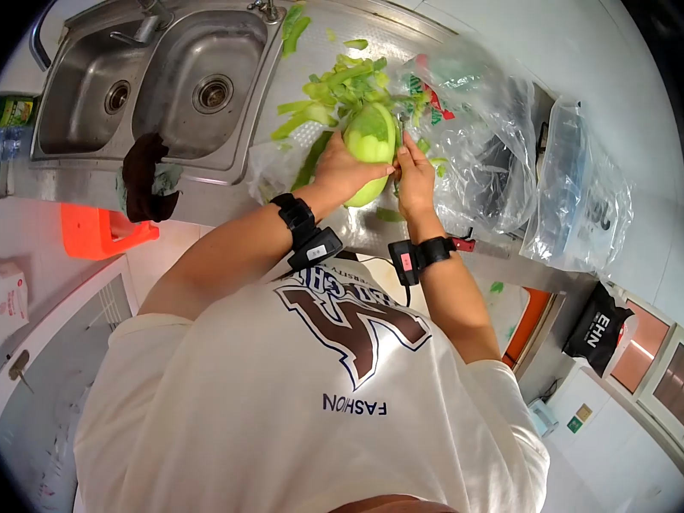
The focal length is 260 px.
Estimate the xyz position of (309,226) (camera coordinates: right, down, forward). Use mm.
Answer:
(-40, -37, 327)

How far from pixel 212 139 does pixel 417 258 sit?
0.527 m

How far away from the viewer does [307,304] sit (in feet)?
0.800

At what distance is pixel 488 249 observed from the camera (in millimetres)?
1147

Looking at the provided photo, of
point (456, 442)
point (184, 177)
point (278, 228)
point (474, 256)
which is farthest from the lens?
point (474, 256)

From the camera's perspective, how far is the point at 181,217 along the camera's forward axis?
17.32 inches

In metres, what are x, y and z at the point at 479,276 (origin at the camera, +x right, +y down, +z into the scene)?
(0.670, 0.092, 1.157)

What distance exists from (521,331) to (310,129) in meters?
1.091

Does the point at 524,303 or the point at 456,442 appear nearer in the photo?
the point at 456,442

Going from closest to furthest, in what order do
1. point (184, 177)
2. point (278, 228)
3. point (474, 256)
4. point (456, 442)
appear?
point (456, 442), point (278, 228), point (184, 177), point (474, 256)

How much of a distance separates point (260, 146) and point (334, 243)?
0.231 metres

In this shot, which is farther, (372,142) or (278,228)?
(372,142)

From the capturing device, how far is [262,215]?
294mm

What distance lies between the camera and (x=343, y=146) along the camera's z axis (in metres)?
0.376

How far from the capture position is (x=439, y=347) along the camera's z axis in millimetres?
247

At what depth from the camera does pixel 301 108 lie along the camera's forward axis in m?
0.422

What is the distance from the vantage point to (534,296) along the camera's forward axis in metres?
0.853

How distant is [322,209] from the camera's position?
33.5cm

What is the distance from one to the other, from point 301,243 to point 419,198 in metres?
0.191

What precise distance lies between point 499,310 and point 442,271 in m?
0.875

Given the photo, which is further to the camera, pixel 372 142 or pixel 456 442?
pixel 372 142

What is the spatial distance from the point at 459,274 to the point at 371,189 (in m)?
0.190

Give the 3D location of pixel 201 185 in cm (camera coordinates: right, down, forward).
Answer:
(-26.9, -13.6, 43.6)
